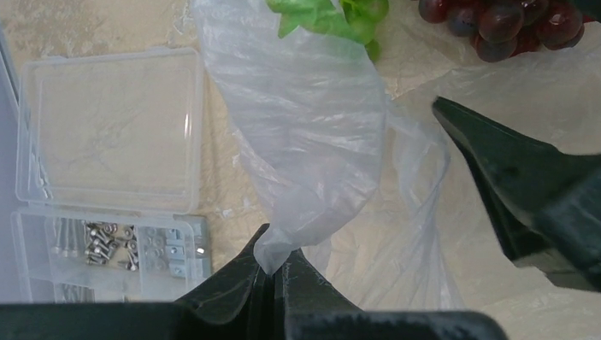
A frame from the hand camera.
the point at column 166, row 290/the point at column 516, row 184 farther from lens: point at column 166, row 290
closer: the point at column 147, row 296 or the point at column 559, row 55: point at column 559, row 55
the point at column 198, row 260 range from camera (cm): 32
